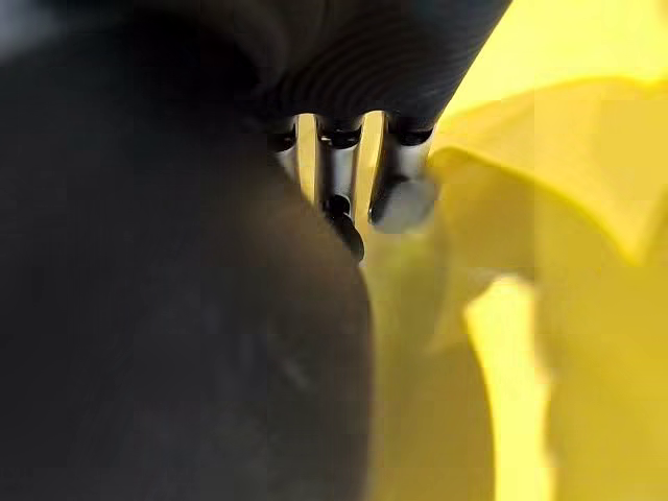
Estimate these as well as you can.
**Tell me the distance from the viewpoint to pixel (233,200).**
Its depth is about 0.068 metres.

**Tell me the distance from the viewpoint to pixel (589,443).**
Its depth is about 0.144 metres.

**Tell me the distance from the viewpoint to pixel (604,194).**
Its depth is about 0.155 metres.

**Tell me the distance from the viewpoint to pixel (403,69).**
Its depth is about 0.074 metres.

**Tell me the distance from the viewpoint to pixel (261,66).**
Its depth is about 0.068 metres.

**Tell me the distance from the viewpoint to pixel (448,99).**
Its depth is about 0.081 metres.

